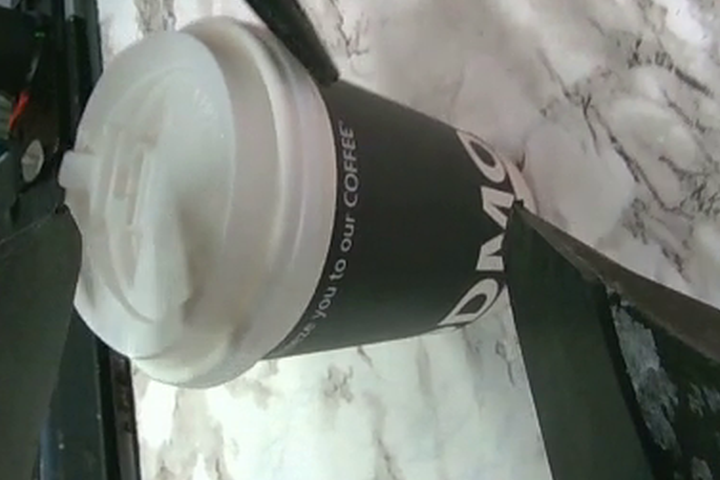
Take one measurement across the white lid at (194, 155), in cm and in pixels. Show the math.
True size ≈ 7.8 cm
Endpoints: (180, 33), (222, 378)
Size in the image = sqrt((222 - 180)^2 + (378 - 33)^2) = 348 px
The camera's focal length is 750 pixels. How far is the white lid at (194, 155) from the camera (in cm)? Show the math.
Distance = focal length * true size / size in the image = 750 * 7.8 / 348 = 16.8 cm
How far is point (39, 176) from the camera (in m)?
0.511
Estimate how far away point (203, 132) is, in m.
0.162
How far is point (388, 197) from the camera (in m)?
0.176
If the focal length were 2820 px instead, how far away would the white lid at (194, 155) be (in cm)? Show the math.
Distance = focal length * true size / size in the image = 2820 * 7.8 / 348 = 63.2 cm
